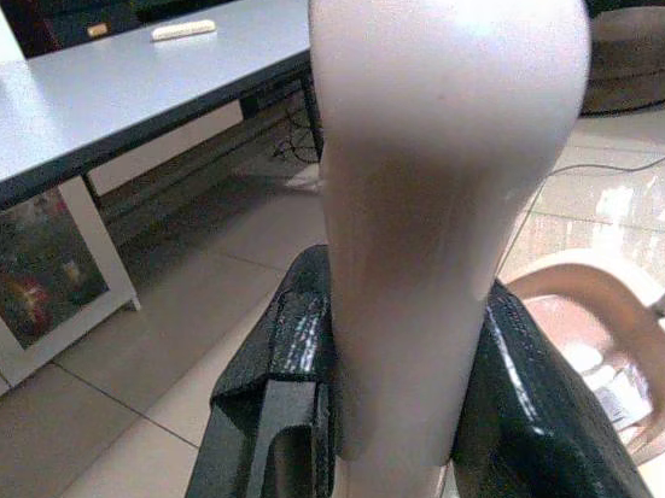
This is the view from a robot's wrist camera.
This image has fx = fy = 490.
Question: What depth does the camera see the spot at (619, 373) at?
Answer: The camera is separated from the spot at (619, 373) by 55.3 centimeters.

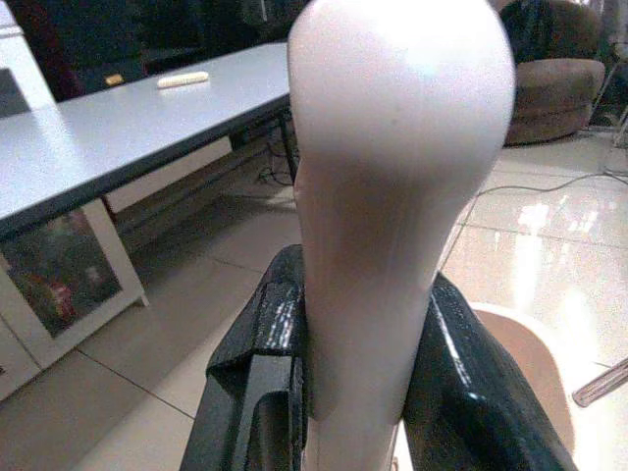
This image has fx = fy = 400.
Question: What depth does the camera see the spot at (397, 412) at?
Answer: The camera is separated from the spot at (397, 412) by 7.8 centimeters.

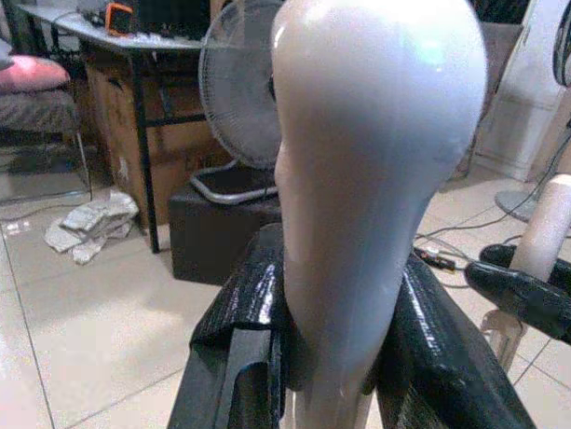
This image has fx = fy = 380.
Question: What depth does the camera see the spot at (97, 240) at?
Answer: The camera is separated from the spot at (97, 240) by 128.9 centimeters.

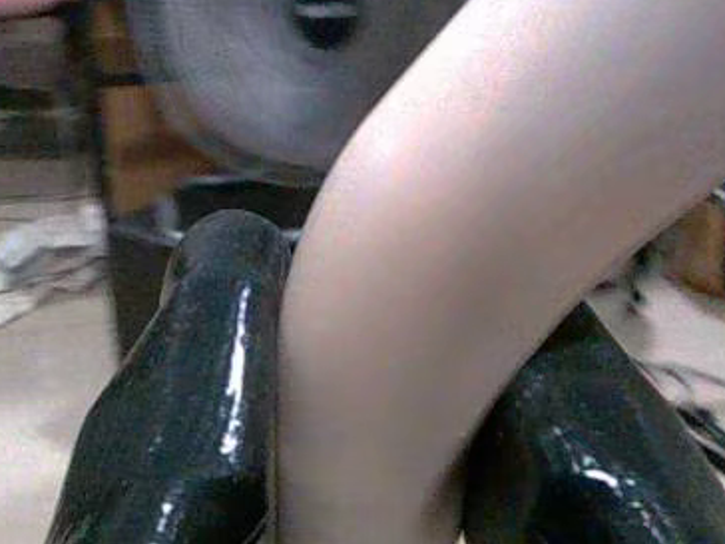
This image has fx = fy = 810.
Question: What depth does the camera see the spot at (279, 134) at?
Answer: The camera is separated from the spot at (279, 134) by 97.4 centimeters.

